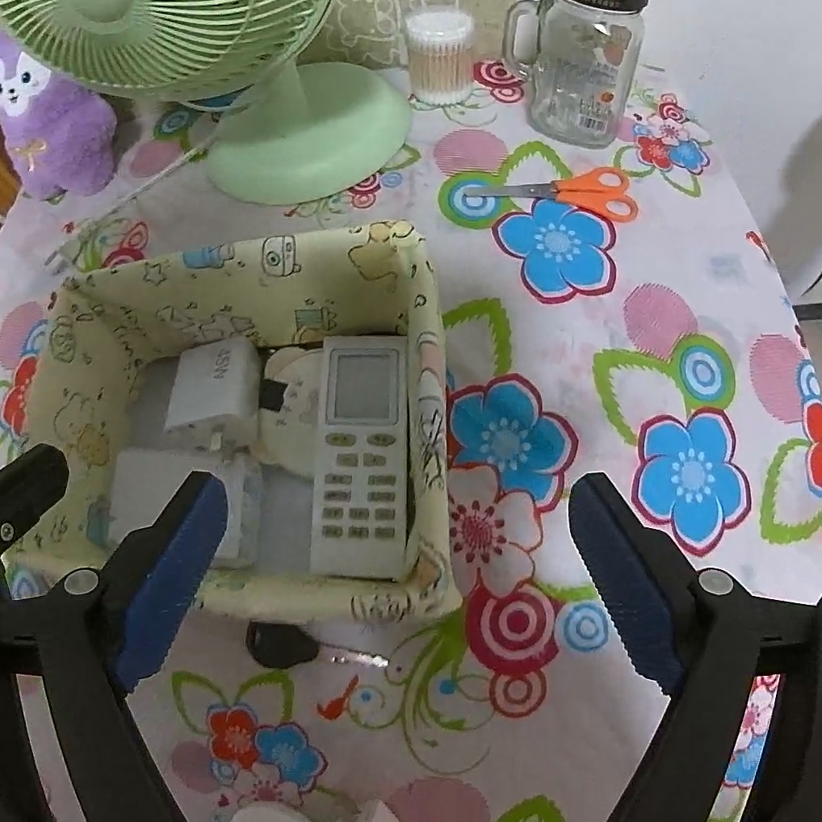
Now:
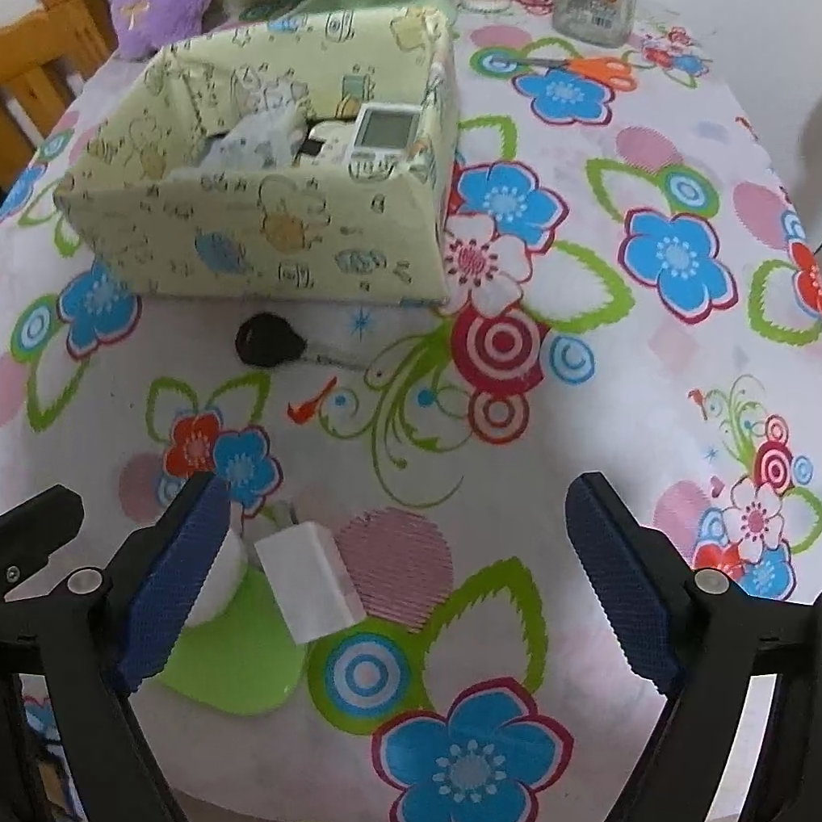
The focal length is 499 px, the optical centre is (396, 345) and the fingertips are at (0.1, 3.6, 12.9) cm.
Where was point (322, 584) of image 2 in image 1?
out of view
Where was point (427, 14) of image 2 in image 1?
[397, 240]
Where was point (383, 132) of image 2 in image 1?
[357, 380]
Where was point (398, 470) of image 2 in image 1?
[431, 748]
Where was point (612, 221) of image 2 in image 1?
[625, 445]
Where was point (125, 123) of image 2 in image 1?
[48, 418]
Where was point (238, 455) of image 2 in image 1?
[280, 745]
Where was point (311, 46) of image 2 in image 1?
[246, 283]
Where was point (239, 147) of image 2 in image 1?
[189, 430]
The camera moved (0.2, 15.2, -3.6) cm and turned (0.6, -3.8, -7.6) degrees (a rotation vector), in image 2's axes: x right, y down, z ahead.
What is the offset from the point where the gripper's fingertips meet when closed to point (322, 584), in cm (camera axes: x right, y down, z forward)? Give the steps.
Same point in image 1: out of view, so can't triangulate
Estimated depth ≈ 17.0 cm
Right of the camera ≈ -2.8 cm
Down from the camera ≈ 8.9 cm
Offset = (right, down, depth) − fingertips = (-2.8, 8.9, 17.0) − (0.1, 3.6, 12.9) = (-2.9, 5.3, 4.1) cm
Between the fingers? no
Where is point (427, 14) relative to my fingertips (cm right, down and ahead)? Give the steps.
Same point in image 1: (397, 240)
Lens distortion: too large to triangulate
Estimated depth ≈ 24.4 cm
Right of the camera ≈ 1.8 cm
Down from the camera ≈ -19.3 cm
Offset = (right, down, depth) − fingertips = (1.8, -19.3, 24.4) − (0.1, 3.6, 12.9) = (1.7, -22.9, 11.5) cm
Between the fingers? no
